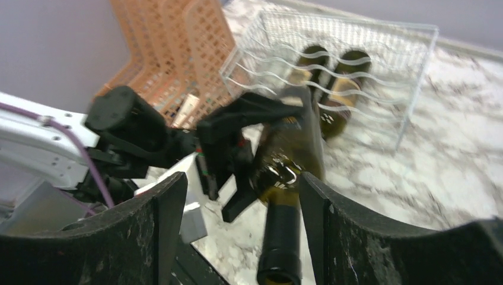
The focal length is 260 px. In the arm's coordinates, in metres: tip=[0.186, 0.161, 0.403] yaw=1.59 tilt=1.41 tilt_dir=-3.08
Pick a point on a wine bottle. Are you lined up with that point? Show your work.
Wine bottle: at (334, 119)
Where the gripper would land if lowered vertically: (305, 257)
Error right in the picture ≈ 0.090 m
Error up in the picture ≈ 0.245 m
Picture right, in the arm's axes = (cos(yaw), sin(yaw)) = (cos(1.59), sin(1.59)) = (-0.019, 1.000)
Picture up, in the arm's axes = (-sin(yaw), cos(yaw)) = (-1.000, -0.019)
Move = error right · picture right + error up · picture up = 0.090 · (-0.019, 1.000) + 0.245 · (-1.000, -0.019) = (-0.247, 0.085) m
New position = tip + move = (0.186, 0.161) + (-0.247, 0.085) = (-0.061, 0.246) m
Distance to move = √((-0.247)² + 0.085²) = 0.261 m
Lined up (within 0.02 m)? 0.261 ≥ 0.02, so no
